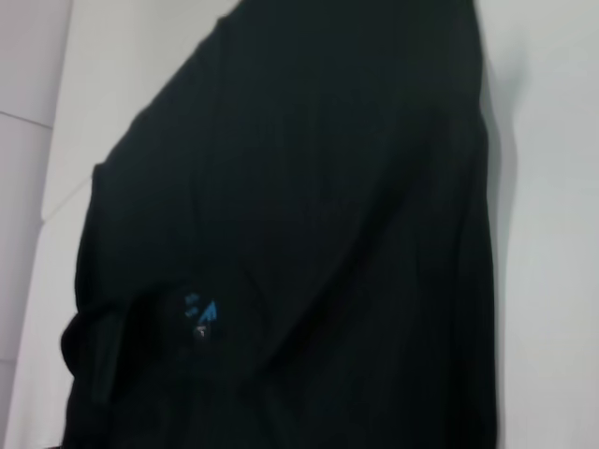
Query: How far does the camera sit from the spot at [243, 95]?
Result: About 0.443 metres from the camera.
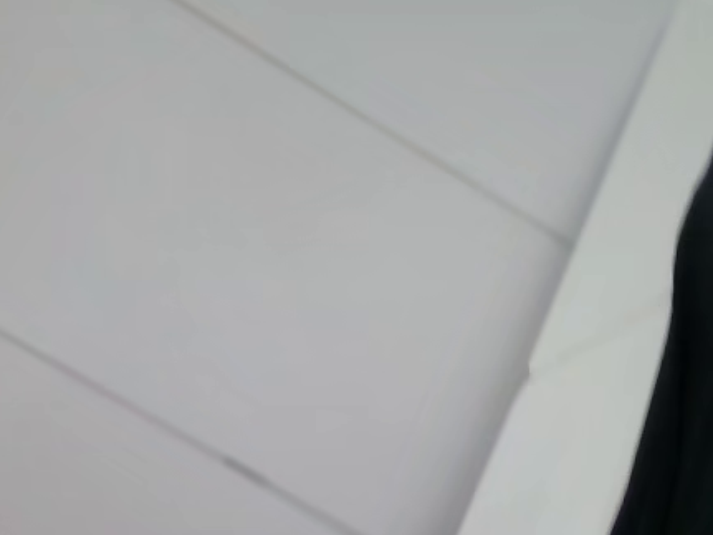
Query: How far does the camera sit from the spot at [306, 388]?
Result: About 1.009 metres from the camera.
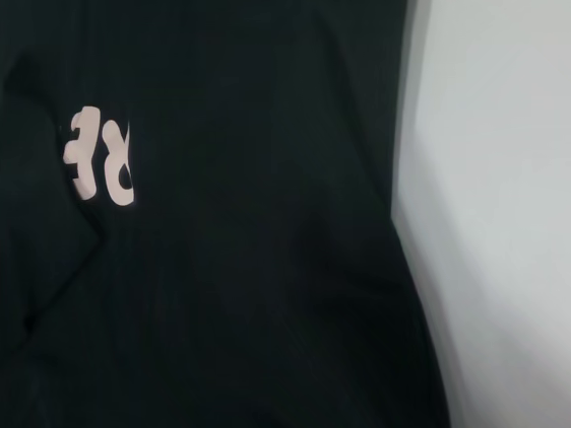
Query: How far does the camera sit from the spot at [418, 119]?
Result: About 0.223 metres from the camera.
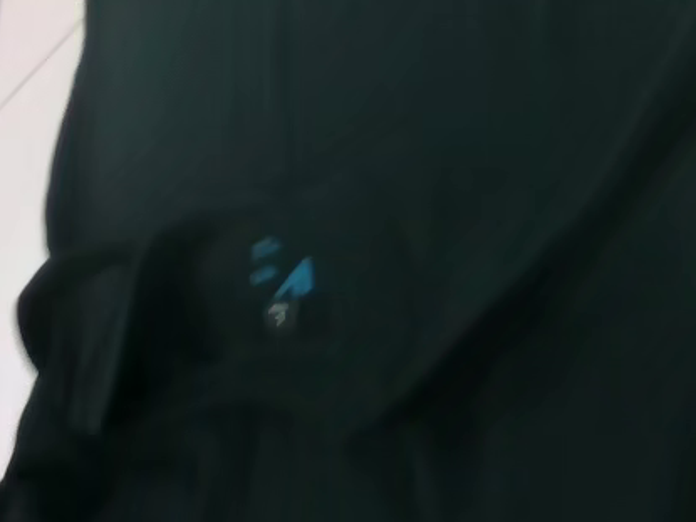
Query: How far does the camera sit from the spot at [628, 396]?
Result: About 0.231 metres from the camera.
